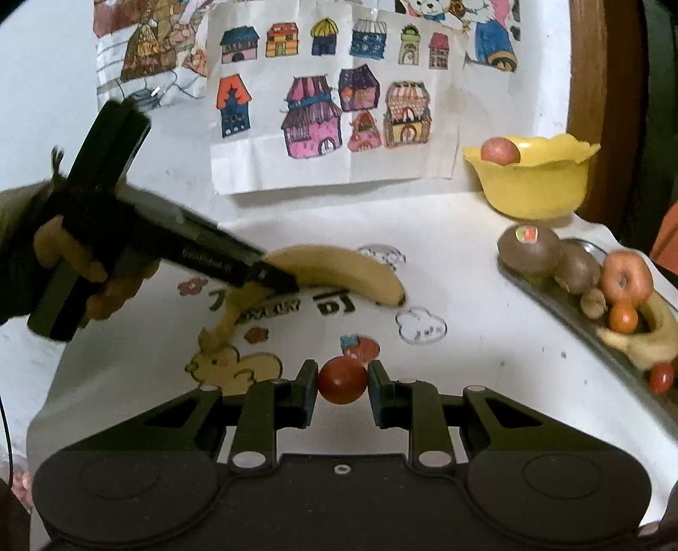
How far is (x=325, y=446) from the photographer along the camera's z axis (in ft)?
0.542

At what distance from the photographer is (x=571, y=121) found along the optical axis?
15.77 inches

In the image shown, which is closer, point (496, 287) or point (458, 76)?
point (496, 287)

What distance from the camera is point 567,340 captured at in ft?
0.712

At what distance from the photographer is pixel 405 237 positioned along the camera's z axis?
0.363m

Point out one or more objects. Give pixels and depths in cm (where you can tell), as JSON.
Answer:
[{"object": "yellow bowl", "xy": [534, 191], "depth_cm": 33.9}, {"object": "metal tray", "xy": [587, 248]}, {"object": "wall", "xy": [402, 197], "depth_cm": 46.1}, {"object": "small red tomato", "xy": [342, 380], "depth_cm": 12.4}]

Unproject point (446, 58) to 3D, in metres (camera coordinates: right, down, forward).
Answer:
(0.156, -0.349, 0.358)

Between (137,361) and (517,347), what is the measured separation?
302 mm

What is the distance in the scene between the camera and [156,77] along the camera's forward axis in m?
0.264

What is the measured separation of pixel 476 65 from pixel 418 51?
0.113 metres

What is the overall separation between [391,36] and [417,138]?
6.35 inches

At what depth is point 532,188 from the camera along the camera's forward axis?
0.337m

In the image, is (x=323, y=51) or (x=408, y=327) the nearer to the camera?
(x=408, y=327)

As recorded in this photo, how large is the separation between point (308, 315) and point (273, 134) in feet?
0.815

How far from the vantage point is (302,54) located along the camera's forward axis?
308 mm

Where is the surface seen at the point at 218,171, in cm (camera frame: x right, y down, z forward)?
(-15.6, -15.2, 35.8)

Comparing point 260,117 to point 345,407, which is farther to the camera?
point 260,117

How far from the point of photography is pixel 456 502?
4.3 centimetres
